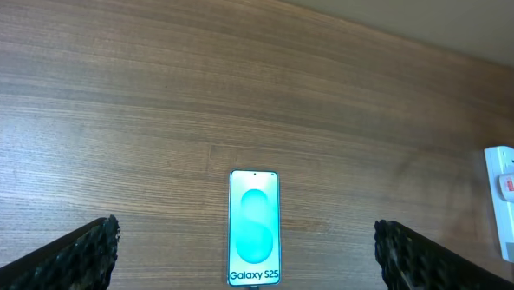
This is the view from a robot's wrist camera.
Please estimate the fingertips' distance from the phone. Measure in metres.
0.291m
